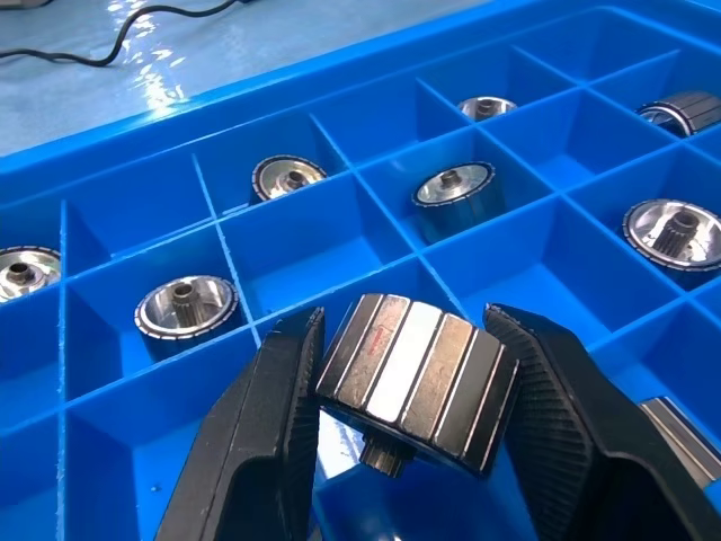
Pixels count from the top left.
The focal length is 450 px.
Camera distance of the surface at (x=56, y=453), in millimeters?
From where the picture was taken, the surface at (x=56, y=453) is about 124 mm away.
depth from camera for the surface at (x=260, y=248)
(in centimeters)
The z-distance from the camera to the surface at (x=260, y=248) is 17.3 cm.
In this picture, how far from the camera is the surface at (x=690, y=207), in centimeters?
The distance between the lens and the surface at (x=690, y=207) is 15.3 cm.
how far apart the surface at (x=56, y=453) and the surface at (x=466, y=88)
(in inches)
The surface at (x=56, y=453) and the surface at (x=466, y=88) sit about 8.5 in from each other.
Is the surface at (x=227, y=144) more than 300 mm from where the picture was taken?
nope
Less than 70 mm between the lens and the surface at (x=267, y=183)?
nope
